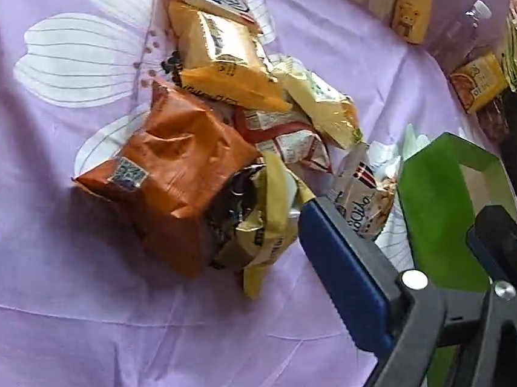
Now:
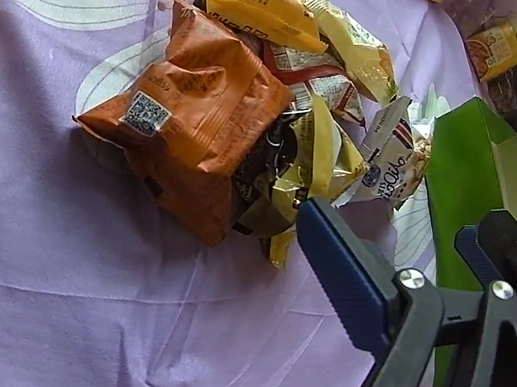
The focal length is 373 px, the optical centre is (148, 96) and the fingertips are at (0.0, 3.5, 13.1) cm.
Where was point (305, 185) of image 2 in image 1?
[263, 226]
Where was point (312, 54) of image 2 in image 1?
[280, 114]
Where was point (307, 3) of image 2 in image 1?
[271, 70]
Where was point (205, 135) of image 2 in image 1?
[177, 189]
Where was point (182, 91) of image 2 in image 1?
[157, 155]
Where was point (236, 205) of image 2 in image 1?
[211, 245]
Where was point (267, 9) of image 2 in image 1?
[234, 80]
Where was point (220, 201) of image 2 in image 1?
[193, 241]
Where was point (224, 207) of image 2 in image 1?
[197, 247]
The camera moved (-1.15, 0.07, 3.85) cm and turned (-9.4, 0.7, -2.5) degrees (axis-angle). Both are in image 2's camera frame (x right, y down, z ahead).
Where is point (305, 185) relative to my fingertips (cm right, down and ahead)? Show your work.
Same point in image 1: (263, 226)
Lens distortion: large, but it mostly cancels out here
With the camera's turn undone = (263, 226) rotated by (9.4, -0.7, 2.5) degrees = (249, 165)
Parallax in x = 249 - 305 = -56 px
Pixels from centre = 249 - 148 = 101 px
Depth = (focal length · move right - pixels from centre · move ahead) / parallax = (373 · (-1.15) - 101 · 3.85) / (-56) = (-428.95 - 388.85) / (-56) = -817.8 / (-56) = 14.6 cm
Right of the camera ≈ 6.7 cm
Down from the camera ≈ 3.8 cm
From the fingertips = (right, down, depth) - fingertips = (6.7, 3.8, 14.6) - (0.0, 3.5, 13.1) = (6.7, 0.3, 1.5) cm
Between the fingers? no
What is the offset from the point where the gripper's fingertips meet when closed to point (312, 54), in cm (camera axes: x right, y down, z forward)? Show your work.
Same point in image 1: (280, 114)
Lens distortion: too large to triangulate
Estimated depth ≈ 22.7 cm
Right of the camera ≈ 10.7 cm
Down from the camera ≈ -2.8 cm
From the fingertips = (right, down, depth) - fingertips = (10.7, -2.8, 22.7) - (0.0, 3.5, 13.1) = (10.7, -6.3, 9.6) cm
Between the fingers? no
